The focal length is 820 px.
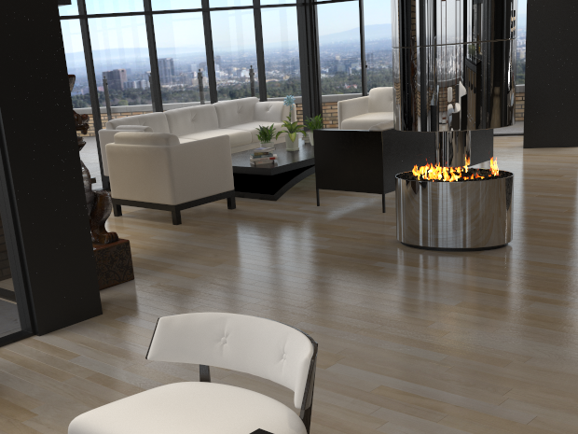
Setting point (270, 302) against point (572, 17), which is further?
point (572, 17)

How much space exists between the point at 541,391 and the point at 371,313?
141cm

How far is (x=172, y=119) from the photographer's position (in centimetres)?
1048

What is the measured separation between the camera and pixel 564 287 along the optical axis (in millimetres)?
5257

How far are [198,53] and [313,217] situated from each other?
4312 millimetres

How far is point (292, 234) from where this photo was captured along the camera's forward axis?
717 cm

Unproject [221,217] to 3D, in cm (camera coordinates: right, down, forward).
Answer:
(-66, 1, 807)

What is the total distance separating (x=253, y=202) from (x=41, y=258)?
3.96 metres

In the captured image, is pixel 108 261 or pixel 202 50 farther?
pixel 202 50

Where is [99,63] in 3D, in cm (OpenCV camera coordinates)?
(-228, -183, 1003)

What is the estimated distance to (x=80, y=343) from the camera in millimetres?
4828

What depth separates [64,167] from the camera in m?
5.05

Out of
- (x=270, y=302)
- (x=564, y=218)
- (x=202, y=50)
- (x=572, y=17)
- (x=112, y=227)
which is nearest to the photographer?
(x=270, y=302)

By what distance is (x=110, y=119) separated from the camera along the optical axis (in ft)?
33.5

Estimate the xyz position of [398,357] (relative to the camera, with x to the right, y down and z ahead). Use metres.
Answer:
(0.58, 0.73, 4.31)

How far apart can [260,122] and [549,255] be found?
19.5ft

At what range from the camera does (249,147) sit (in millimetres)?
10724

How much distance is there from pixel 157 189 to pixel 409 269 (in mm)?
3029

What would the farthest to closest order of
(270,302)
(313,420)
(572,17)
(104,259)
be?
(572,17), (104,259), (270,302), (313,420)

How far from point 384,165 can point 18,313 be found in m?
3.85

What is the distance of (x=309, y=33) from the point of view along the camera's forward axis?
12.7 metres

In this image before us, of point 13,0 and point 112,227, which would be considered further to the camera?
point 112,227

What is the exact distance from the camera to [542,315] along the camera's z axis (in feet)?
15.7
